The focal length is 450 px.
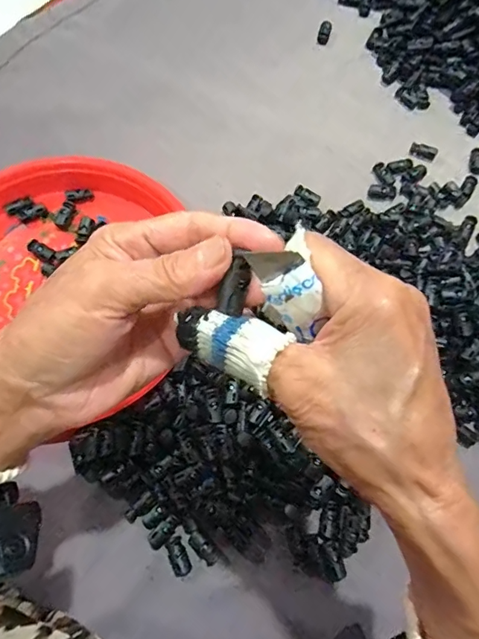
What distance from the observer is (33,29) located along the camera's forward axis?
525 mm

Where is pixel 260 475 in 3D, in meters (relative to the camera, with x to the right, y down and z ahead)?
(0.017, 0.124, 0.361)

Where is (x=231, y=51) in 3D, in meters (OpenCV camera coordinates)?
(-0.009, -0.319, 0.537)

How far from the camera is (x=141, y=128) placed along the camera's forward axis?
520mm

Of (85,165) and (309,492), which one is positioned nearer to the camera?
(309,492)

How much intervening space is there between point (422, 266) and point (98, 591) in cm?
38.2

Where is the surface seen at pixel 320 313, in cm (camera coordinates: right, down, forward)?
(3.2, -0.2, 17.7)

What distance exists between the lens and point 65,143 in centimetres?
50.6

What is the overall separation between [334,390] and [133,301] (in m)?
0.08

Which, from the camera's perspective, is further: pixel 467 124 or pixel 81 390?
pixel 467 124

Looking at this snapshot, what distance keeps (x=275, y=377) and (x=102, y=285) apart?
73 mm

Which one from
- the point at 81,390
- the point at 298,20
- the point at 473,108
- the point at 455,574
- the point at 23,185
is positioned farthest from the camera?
the point at 298,20

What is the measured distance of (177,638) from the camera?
1.102ft

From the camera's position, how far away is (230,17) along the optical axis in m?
0.55

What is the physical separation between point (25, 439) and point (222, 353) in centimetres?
10.3

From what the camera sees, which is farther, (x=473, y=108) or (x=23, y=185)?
(x=473, y=108)

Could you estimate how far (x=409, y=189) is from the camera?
466 millimetres

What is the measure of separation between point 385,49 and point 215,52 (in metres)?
0.20

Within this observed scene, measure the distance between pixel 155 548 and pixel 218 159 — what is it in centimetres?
39.9

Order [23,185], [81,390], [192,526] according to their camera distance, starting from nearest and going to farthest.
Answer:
[81,390] < [192,526] < [23,185]

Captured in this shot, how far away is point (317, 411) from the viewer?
15.8 cm

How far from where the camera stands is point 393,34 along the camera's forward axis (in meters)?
0.52

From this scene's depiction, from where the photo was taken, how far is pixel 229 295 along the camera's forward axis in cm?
17.8
